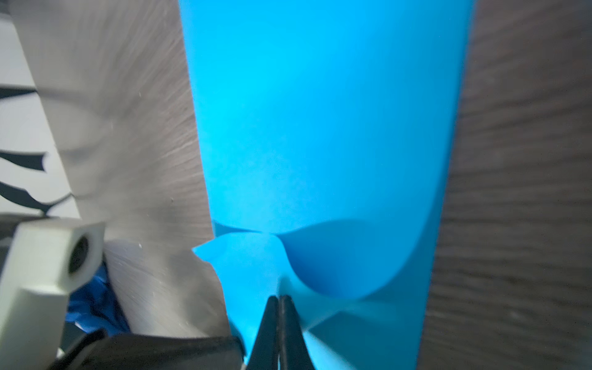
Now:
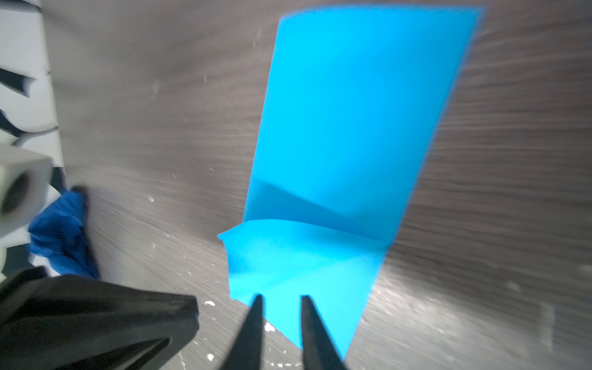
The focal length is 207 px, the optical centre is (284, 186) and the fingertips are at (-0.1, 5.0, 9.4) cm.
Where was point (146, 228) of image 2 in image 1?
[145, 277]
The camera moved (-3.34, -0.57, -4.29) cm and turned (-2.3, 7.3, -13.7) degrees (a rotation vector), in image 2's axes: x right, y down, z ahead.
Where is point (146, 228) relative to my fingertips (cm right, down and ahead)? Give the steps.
In image 1: (145, 277)
Lens distortion: small
Corrected for the turn = (145, 277) rotated by (2.3, -7.3, 13.7) degrees = (86, 235)
Shift in x = 86 − 146 = -60 px
Pixels from centre = 86 − 284 = -198 px
Depth = (focal length × move right − pixels from centre × move ahead) / shift = (207 × (-3.34) − (-198) × (-4.29)) / (-60) = (-691.38 − 849.42) / (-60) = -1540.8 / (-60) = 25.7 cm
Right of the camera ≈ -17.1 cm
Down from the camera ≈ 4.9 cm
Offset = (right, down, depth) − fingertips = (-17.1, 4.9, 25.7) − (-0.1, 5.0, 9.4) = (-17.0, -0.1, 16.3) cm
Between the fingers? no
